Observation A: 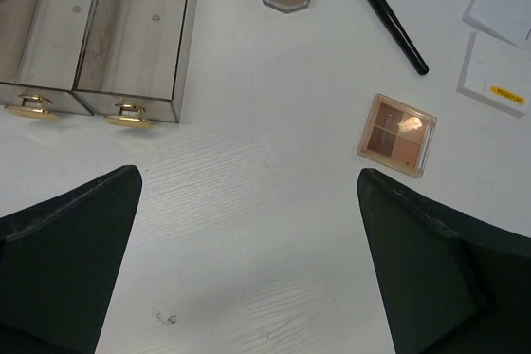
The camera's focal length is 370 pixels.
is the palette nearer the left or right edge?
right

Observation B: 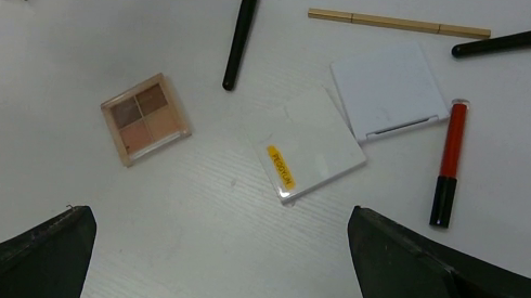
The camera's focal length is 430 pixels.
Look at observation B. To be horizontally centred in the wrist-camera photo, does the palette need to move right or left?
right

